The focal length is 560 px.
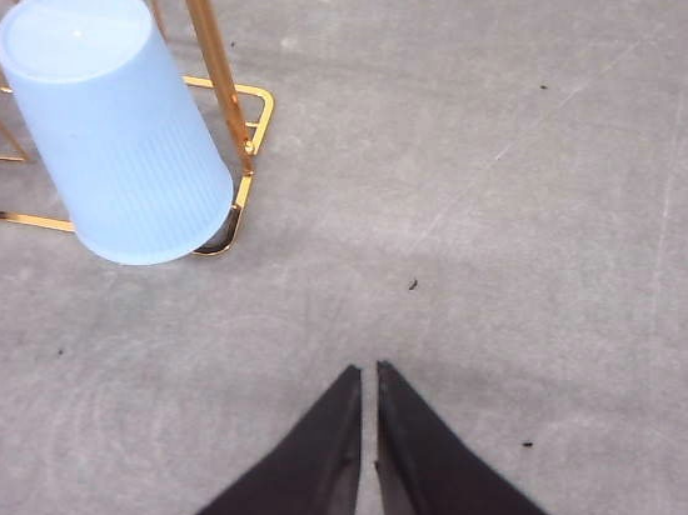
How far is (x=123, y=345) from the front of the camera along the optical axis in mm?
313

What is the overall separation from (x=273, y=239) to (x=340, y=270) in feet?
0.150

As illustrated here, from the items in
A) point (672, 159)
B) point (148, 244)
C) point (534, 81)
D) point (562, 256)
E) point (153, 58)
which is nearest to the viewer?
point (153, 58)

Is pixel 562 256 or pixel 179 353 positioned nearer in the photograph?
pixel 179 353

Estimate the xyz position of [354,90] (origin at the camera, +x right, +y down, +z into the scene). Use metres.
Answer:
(0.008, -0.117, 0.395)

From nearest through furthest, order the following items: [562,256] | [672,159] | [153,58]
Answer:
[153,58] < [562,256] < [672,159]

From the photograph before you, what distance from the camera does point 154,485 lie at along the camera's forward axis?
28.1 cm

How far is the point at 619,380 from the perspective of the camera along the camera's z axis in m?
0.299

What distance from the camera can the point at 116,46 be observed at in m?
0.203

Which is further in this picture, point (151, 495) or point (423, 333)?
point (423, 333)

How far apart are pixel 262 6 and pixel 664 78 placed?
301mm

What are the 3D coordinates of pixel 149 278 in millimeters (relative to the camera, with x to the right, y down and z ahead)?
(-111, 12, 331)

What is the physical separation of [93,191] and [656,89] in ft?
1.214

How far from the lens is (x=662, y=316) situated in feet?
1.033

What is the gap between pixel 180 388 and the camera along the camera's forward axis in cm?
30.2

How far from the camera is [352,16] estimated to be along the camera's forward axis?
16.86 inches

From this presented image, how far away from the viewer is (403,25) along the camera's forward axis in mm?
424

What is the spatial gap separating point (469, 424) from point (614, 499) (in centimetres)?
7.6

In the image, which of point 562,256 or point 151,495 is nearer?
point 151,495

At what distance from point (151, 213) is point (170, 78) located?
0.202 ft

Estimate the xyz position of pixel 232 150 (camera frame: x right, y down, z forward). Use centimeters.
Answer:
(-7.3, -7.0, 37.1)

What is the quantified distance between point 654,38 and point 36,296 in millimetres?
455

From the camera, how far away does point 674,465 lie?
279mm
